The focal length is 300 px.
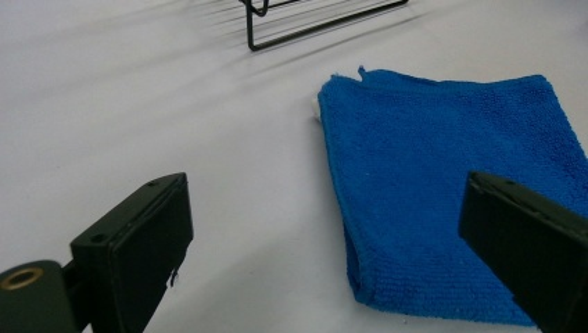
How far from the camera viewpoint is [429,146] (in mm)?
183

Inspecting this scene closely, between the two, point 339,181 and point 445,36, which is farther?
point 445,36

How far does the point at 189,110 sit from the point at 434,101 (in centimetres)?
16.5

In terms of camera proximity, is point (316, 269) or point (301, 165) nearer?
point (316, 269)

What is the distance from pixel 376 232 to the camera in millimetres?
136

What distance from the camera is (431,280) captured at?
0.133 metres

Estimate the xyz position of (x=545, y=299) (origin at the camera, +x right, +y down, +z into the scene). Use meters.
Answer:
(0.057, 0.030, 0.068)

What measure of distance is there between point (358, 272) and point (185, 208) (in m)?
0.081

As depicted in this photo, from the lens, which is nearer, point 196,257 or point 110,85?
point 196,257

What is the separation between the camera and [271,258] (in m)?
0.145

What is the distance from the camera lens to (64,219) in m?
0.146

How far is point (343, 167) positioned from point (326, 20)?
7.35 inches

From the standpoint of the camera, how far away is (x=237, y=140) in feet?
0.614

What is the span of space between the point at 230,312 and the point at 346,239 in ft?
0.201

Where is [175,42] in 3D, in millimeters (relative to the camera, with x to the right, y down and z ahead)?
(-96, -100, 242)

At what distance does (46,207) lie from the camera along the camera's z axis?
149 mm

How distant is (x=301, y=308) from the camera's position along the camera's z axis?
13.3cm

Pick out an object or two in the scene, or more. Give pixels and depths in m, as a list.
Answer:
- towel (444,188): 0.166 m
